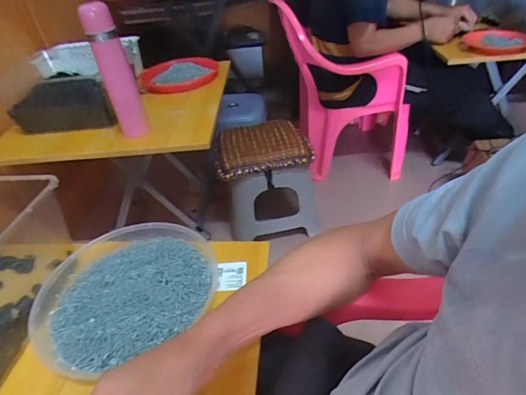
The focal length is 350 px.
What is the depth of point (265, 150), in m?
1.10
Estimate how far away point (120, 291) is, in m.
0.45
